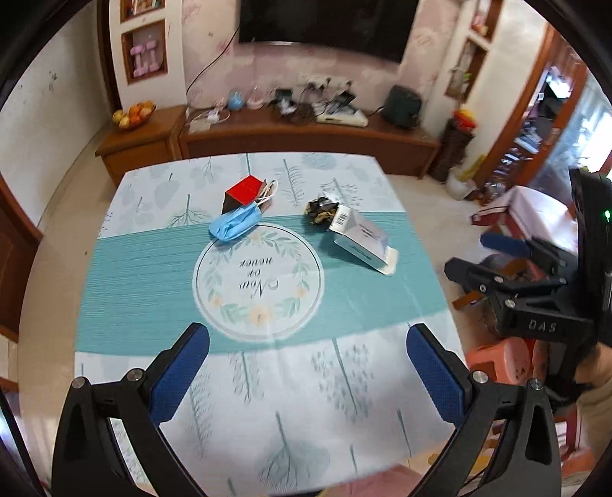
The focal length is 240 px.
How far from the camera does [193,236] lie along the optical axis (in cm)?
38.2

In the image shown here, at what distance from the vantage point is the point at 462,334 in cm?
105.5

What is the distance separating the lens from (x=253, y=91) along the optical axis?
1.25 metres

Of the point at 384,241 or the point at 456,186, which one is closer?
the point at 384,241

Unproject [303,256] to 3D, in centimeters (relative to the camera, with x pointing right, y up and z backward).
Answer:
(-0.3, 0.4, -38.9)

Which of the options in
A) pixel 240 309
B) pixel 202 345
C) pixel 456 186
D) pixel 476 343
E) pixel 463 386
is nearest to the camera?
pixel 463 386

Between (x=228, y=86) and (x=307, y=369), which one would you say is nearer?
(x=307, y=369)

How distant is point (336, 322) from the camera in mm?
336

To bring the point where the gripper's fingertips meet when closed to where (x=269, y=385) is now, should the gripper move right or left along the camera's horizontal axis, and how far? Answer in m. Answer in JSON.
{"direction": "left", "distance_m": 0.047}

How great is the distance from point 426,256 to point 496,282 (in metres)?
0.33

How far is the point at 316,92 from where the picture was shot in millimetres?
1356

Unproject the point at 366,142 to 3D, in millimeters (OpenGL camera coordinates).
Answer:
(398, 761, -1377)

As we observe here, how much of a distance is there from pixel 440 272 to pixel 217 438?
1.40m

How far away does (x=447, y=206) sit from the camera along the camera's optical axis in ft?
5.33

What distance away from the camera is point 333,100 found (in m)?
1.25

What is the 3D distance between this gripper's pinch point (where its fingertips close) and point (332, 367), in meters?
0.21

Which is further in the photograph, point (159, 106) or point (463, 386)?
point (159, 106)

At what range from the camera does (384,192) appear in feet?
1.68

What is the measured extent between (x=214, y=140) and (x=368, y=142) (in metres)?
0.96

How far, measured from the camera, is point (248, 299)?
1.106 ft

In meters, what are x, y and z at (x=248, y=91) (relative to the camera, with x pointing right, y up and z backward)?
(-0.379, 1.120, -1.254)

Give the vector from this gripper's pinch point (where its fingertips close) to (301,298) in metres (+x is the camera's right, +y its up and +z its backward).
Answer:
(-0.006, -0.024, -0.219)

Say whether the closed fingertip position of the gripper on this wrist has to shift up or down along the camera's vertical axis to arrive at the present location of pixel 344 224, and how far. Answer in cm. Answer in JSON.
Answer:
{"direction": "up", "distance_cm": 9.0}

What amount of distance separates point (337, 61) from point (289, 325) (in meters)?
1.68

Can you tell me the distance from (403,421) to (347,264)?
0.27m

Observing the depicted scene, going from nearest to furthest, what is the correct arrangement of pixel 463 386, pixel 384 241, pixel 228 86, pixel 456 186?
pixel 463 386
pixel 384 241
pixel 228 86
pixel 456 186

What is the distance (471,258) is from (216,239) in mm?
1650
